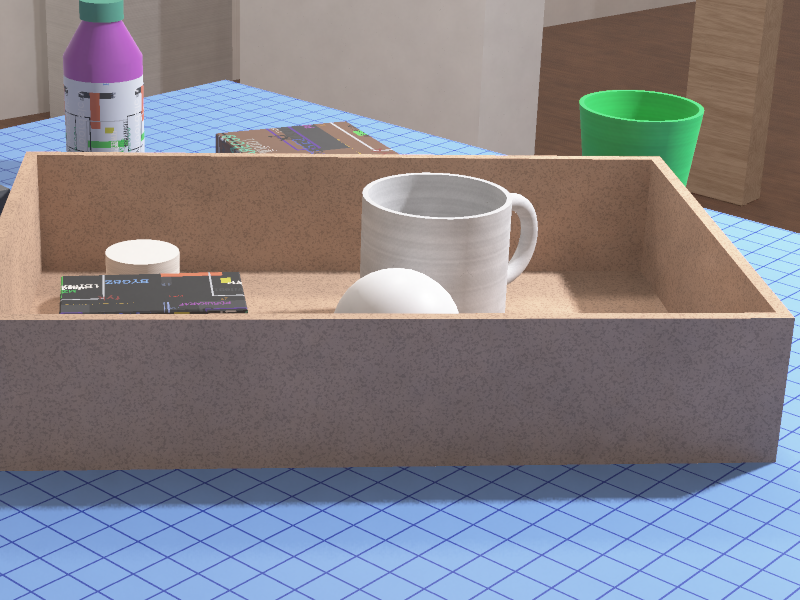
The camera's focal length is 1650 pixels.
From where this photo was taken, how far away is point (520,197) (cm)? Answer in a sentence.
It's about 93.3 centimeters away.
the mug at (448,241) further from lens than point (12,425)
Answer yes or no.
yes
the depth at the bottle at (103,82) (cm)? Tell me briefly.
Close to 111.6 centimeters.
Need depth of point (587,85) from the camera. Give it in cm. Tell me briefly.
Close to 441.5 centimeters.
